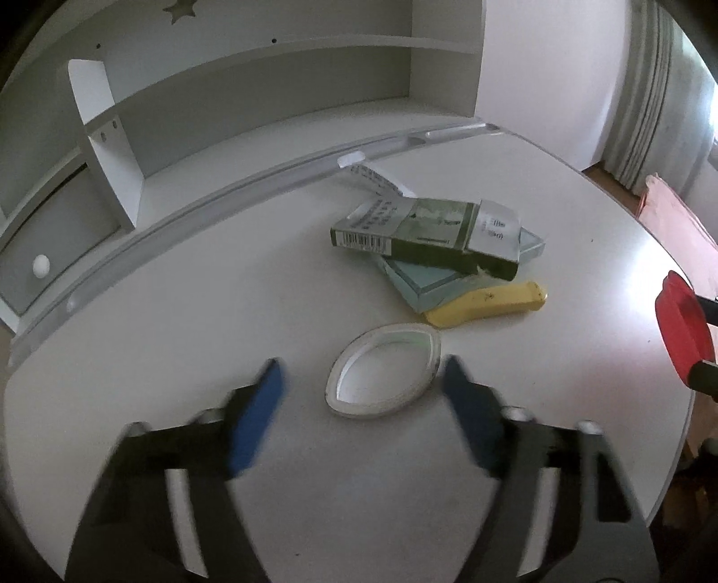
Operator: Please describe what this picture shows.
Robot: The picture shows a gripper with two dark jaws over a white table, on which lie a pale pointed-oval ring, a yellow object and some stacked boxes, with a shelving unit behind them.
Operator: What's the depth to the spot at (489, 305), in cm?
Robot: 12.9
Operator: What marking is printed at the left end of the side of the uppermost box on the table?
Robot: A black-and-white barcode
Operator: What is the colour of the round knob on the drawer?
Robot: The round knob on the drawer is white.
Operator: depth of the spot at (377, 182)
In cm, please.
Robot: 20.3
